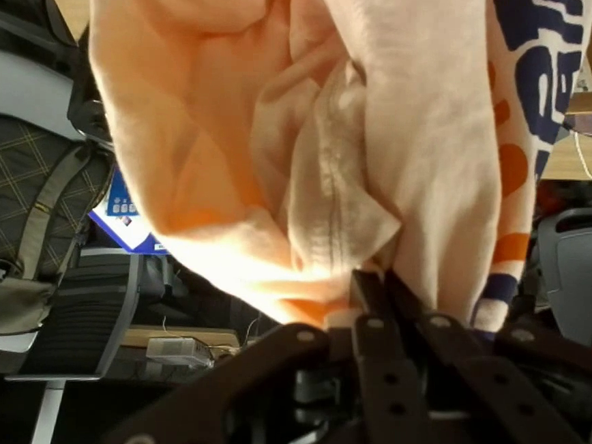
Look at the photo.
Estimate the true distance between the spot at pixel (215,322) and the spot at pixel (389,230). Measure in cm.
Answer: Roughly 234.6 centimeters.
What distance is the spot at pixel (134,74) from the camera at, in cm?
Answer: Roughly 15.3 centimeters.
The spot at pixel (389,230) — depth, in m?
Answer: Roughly 0.144 meters.
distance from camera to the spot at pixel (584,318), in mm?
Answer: Roughly 2011 millimeters.
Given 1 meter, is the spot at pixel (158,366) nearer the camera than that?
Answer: No.
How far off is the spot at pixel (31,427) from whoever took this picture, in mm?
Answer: Roughly 2394 millimeters.
